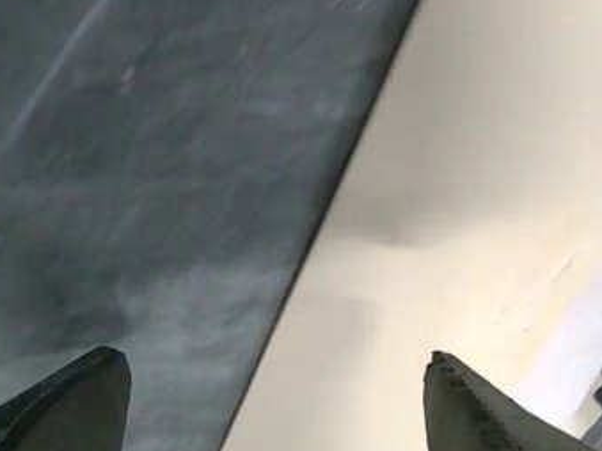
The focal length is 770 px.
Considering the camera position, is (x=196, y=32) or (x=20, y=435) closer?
(x=20, y=435)

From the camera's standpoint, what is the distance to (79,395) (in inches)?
4.64

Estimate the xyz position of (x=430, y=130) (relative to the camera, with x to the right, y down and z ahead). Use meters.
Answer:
(0.027, -0.020, 0.162)

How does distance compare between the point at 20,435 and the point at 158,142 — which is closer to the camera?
the point at 20,435

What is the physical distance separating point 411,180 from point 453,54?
2.9 centimetres

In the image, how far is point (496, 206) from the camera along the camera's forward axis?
0.183m

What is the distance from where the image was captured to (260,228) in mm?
158

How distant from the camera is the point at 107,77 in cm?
12.7

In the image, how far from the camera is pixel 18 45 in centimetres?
11.8

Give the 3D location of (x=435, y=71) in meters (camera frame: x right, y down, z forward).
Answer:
(0.027, -0.030, 0.154)

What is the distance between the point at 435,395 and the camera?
13.8cm

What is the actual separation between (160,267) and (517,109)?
0.084 metres

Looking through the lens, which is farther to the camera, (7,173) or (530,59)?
(530,59)

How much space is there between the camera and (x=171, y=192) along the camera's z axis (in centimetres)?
14.4

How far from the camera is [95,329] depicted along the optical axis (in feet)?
0.507

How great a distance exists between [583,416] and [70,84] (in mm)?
213

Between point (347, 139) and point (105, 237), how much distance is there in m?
0.051

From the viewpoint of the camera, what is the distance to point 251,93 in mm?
140

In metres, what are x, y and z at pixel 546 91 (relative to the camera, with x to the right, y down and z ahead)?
(0.054, -0.029, 0.169)

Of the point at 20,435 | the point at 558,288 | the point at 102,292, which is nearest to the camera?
the point at 20,435

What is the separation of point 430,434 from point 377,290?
0.048m

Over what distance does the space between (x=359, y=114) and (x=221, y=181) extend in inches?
1.20

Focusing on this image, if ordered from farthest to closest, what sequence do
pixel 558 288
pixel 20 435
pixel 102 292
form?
pixel 558 288 > pixel 102 292 > pixel 20 435
